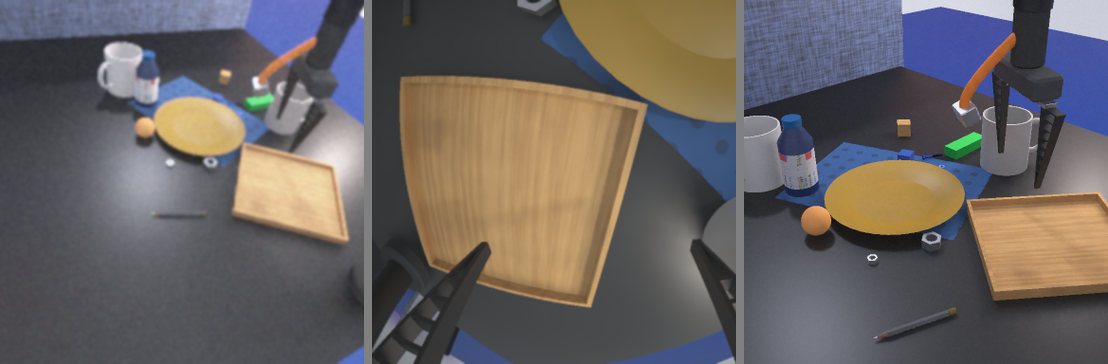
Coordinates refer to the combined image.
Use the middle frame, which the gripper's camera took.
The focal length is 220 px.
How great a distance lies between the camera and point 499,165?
183mm

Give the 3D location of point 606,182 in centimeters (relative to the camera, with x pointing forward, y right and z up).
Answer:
(17.1, 4.1, 0.0)

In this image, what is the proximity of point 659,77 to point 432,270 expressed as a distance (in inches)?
13.84

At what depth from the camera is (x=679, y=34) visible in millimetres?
113

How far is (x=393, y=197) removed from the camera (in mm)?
237

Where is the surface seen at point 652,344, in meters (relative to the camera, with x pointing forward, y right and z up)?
(0.280, 0.146, -0.275)

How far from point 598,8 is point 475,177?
0.163 m

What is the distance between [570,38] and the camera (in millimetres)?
135

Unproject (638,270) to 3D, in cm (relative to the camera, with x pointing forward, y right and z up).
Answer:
(20.9, 8.4, -9.3)

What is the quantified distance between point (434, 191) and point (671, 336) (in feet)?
1.281

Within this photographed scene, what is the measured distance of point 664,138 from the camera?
0.151 m

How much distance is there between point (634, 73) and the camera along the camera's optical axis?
0.123 meters

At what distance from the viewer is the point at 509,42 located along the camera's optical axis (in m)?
0.145

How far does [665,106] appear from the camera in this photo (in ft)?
0.410

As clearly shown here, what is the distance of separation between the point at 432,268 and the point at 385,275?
7.4 centimetres

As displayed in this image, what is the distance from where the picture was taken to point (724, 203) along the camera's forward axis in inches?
6.33
